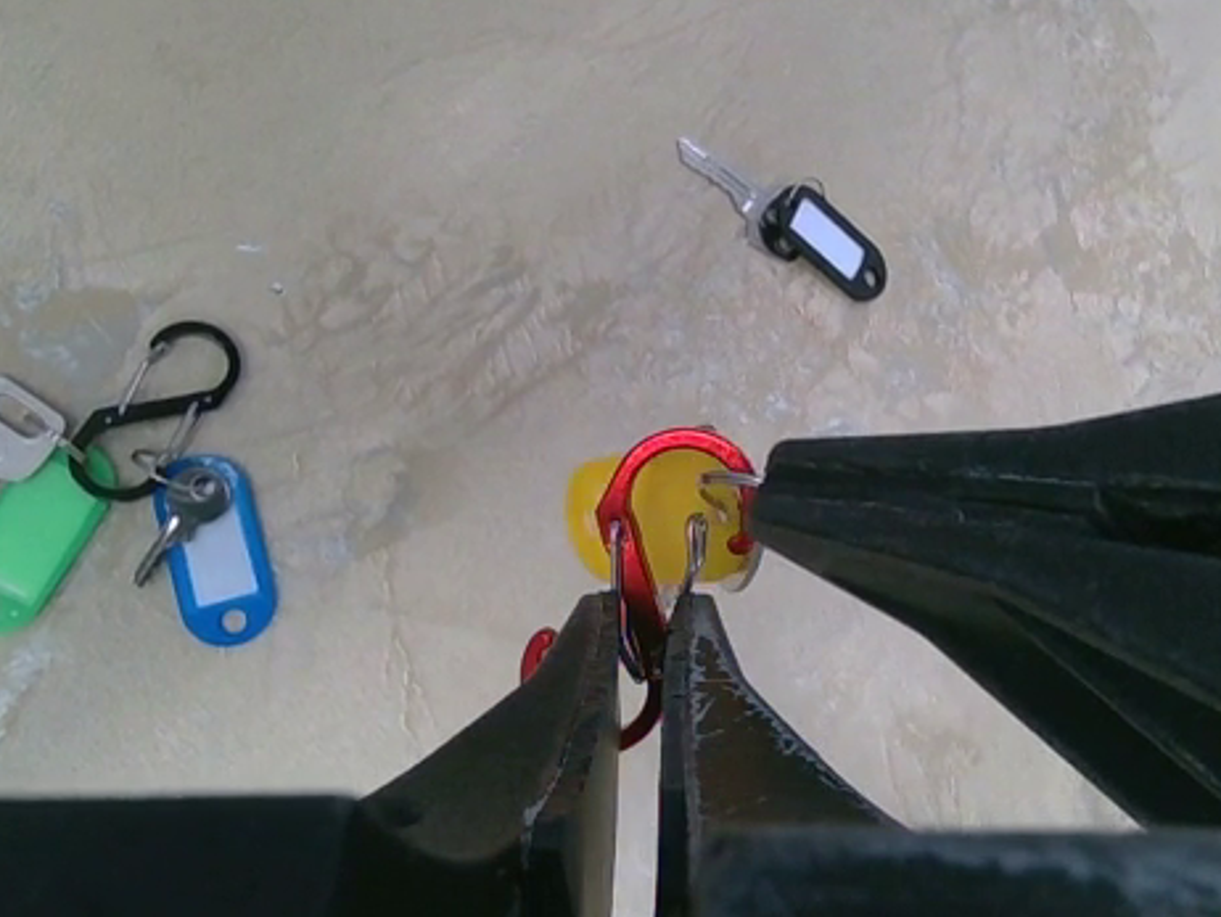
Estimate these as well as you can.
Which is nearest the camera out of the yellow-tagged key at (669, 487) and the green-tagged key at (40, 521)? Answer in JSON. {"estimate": "yellow-tagged key"}
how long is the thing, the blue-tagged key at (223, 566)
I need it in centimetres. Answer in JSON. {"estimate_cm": 4.8}
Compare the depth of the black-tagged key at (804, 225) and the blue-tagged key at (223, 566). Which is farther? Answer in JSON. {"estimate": "black-tagged key"}
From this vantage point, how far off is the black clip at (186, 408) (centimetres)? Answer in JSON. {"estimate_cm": 25.8}
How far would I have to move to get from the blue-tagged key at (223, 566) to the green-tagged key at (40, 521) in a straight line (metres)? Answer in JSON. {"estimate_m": 0.042}
